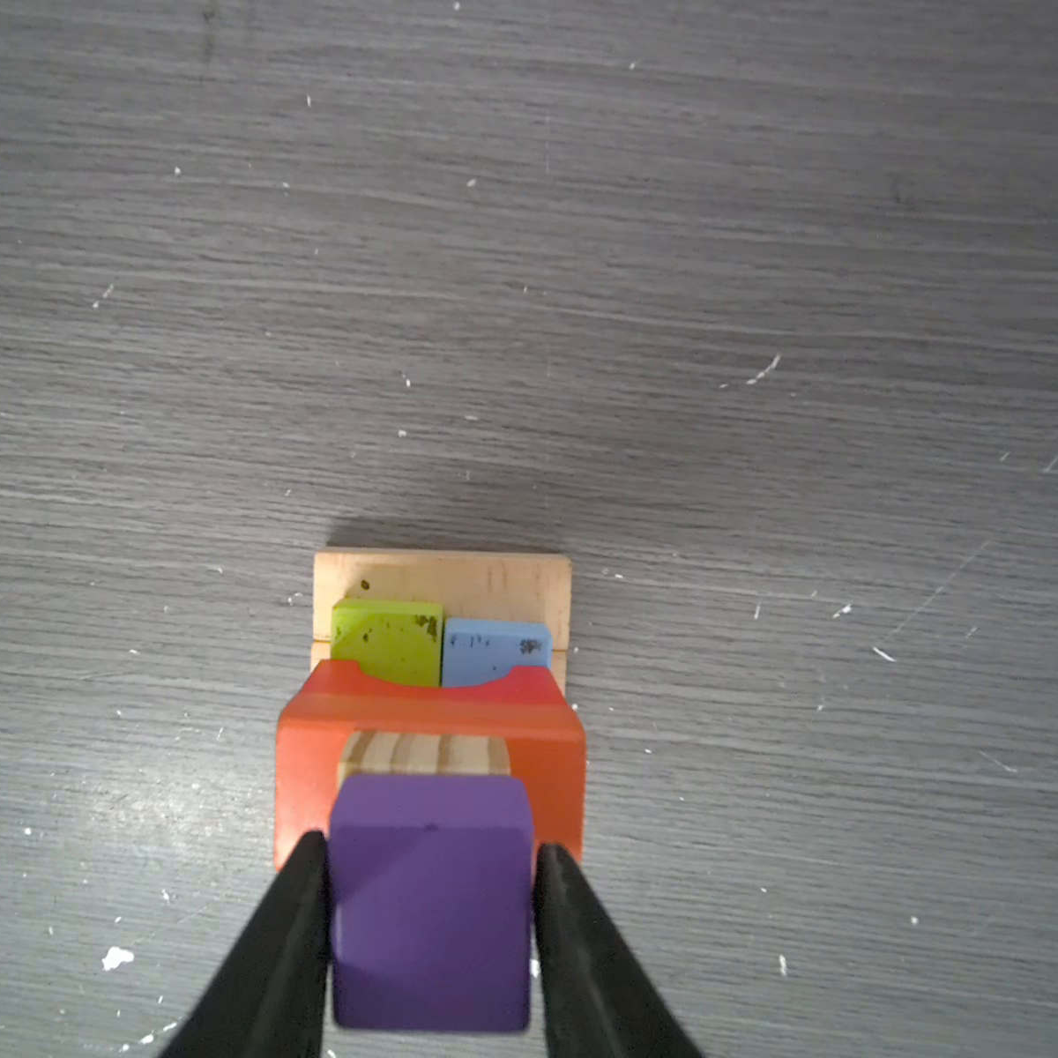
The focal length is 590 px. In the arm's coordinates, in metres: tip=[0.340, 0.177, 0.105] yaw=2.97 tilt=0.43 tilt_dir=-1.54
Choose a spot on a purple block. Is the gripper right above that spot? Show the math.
Purple block: at (429, 843)
Spot straight below the gripper: (436, 869)
Error right in the picture ≈ 0.000 m
Error up in the picture ≈ 0.010 m
Picture right, in the arm's axes = (cos(yaw), sin(yaw)) = (cos(2.97), sin(2.97)) = (-0.985, 0.171)
Picture up, in the arm's axes = (-sin(yaw), cos(yaw)) = (-0.171, -0.985)
Move = error right × picture right + error up × picture up = 0.000 × (-0.985, 0.171) + 0.010 × (-0.171, -0.985) = (-0.002, -0.010) m
Target = tip + move = (0.340, 0.177) + (-0.002, -0.010) = (0.338, 0.167) m
Length of the move = √((-0.002)² + (-0.010)²) = 0.010 m
Lined up (within 0.02 m)? 0.010 < 0.02, so yes
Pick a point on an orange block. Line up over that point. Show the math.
Orange block: at (517, 711)
Spot straight below the gripper: (436, 869)
Error right in the picture ≈ 0.014 m
Error up in the picture ≈ 0.015 m
Picture right, in the arm's axes = (cos(yaw), sin(yaw)) = (cos(2.97), sin(2.97)) = (-0.985, 0.171)
Picture up, in the arm's axes = (-sin(yaw), cos(yaw)) = (-0.171, -0.985)
Move = error right × picture right + error up × picture up = 0.014 × (-0.985, 0.171) + 0.015 × (-0.171, -0.985) = (-0.016, -0.012) m
Target = tip + move = (0.340, 0.177) + (-0.016, -0.012) = (0.324, 0.165) m
Length of the move = √((-0.016)² + (-0.012)²) = 0.02000 m
Already lined up (within 0.02 m)? 0.02000 ≥ 0.02, so no
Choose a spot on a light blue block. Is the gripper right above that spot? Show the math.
Light blue block: at (488, 648)
Spot straight below the gripper: (436, 869)
Error right in the picture ≈ 0.008 m
Error up in the picture ≈ 0.020 m
Picture right, in the arm's axes = (cos(yaw), sin(yaw)) = (cos(2.97), sin(2.97)) = (-0.985, 0.171)
Picture up, in the arm's axes = (-sin(yaw), cos(yaw)) = (-0.171, -0.985)
Move = error right × picture right + error up × picture up = 0.008 × (-0.985, 0.171) + 0.020 × (-0.171, -0.985) = (-0.011, -0.018) m
Target = tip + move = (0.340, 0.177) + (-0.011, -0.018) = (0.329, 0.159) m
Length of the move = √((-0.011)² + (-0.018)²) = 0.021 m
Lined up (within 0.02 m)? 0.021 ≥ 0.02, so no
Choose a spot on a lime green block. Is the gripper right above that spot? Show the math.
Lime green block: at (388, 637)
Spot straight below the gripper: (436, 869)
Error right in the picture ≈ -0.019 m
Error up in the picture ≈ 0.022 m
Picture right, in the arm's axes = (cos(yaw), sin(yaw)) = (cos(2.97), sin(2.97)) = (-0.985, 0.171)
Picture up, in the arm's axes = (-sin(yaw), cos(yaw)) = (-0.171, -0.985)
Move = error right × picture right + error up × picture up = -0.019 × (-0.985, 0.171) + 0.022 × (-0.171, -0.985) = (0.015, -0.025) m
Target = tip + move = (0.340, 0.177) + (0.015, -0.025) = (0.355, 0.152) m
Length of the move = √(0.015² + (-0.025)²) = 0.029 m
Lined up (within 0.02 m)? 0.029 ≥ 0.02, so no
